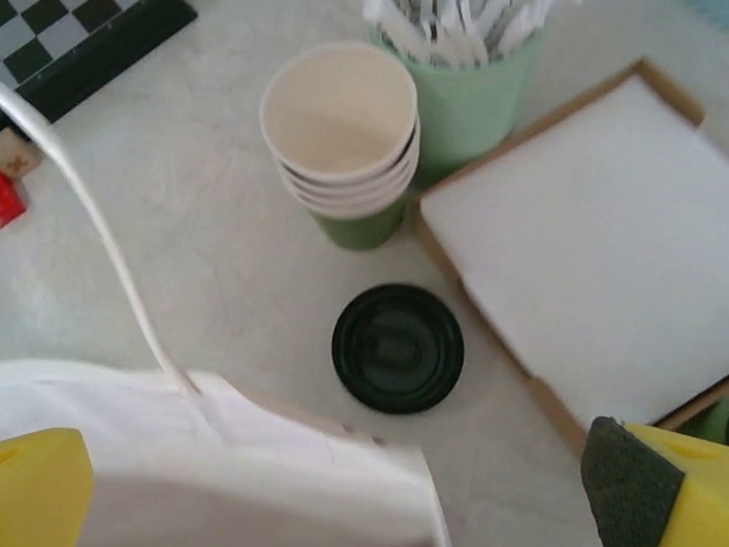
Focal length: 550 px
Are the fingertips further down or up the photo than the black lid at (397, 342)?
In the photo, the fingertips appear further down.
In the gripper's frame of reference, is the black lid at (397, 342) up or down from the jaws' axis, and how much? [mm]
Move 157 mm down.
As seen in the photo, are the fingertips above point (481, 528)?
Yes.
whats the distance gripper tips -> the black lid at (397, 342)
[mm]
Around 300 mm to the black lid at (397, 342).
